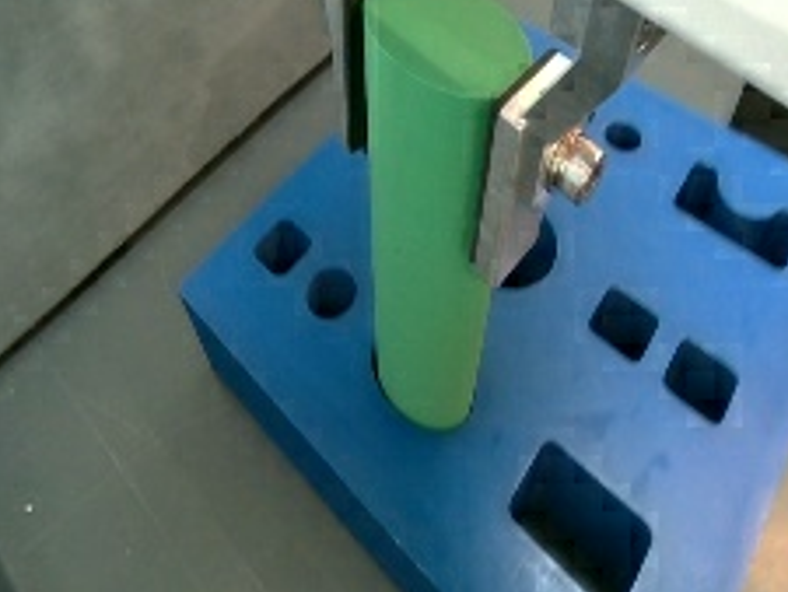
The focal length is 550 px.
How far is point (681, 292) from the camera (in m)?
0.231
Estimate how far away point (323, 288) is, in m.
0.254
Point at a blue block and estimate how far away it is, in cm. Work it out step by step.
Location: (586, 541)
Edges: (197, 272), (778, 478)
Size in the image = √((778 − 197)² + (478 − 272)²) = 616 px
True size ≈ 24.1 cm
Depth = focal length × true size ÷ size in the image = 550 × 24.1 ÷ 616 = 21.5 cm
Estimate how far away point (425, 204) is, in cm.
13.8
